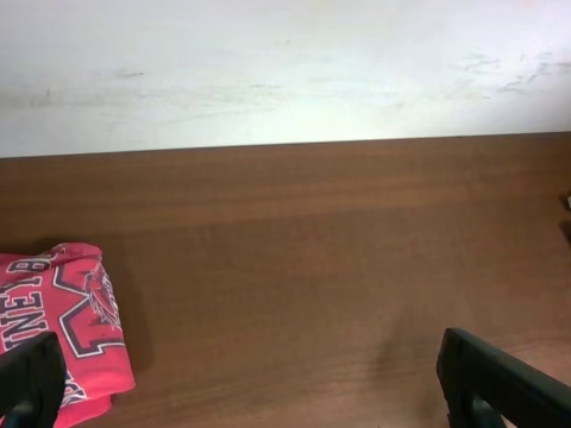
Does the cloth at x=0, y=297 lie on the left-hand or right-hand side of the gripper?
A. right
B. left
B
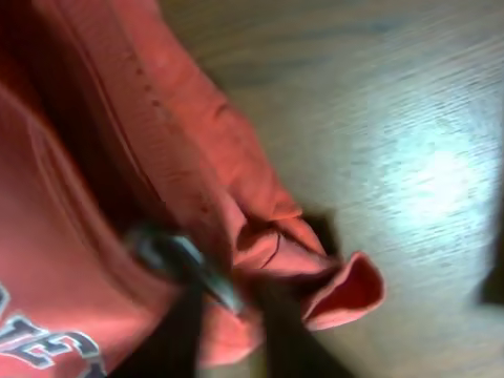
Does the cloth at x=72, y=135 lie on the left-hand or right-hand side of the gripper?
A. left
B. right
A
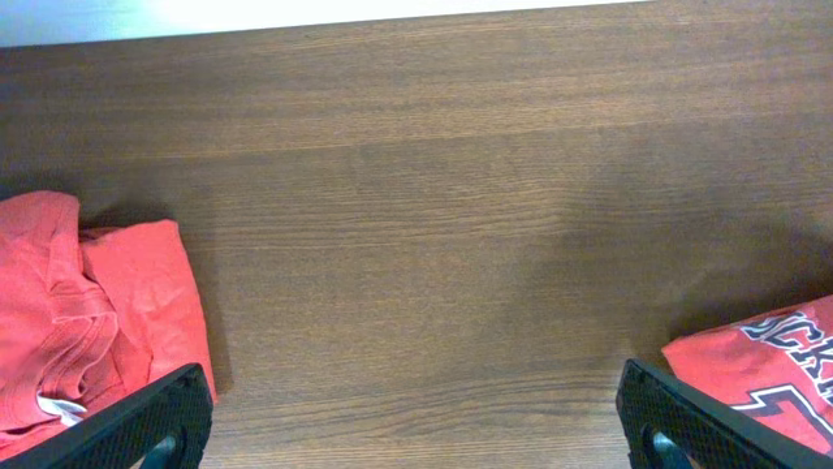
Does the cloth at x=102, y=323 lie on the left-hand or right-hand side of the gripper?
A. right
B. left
B
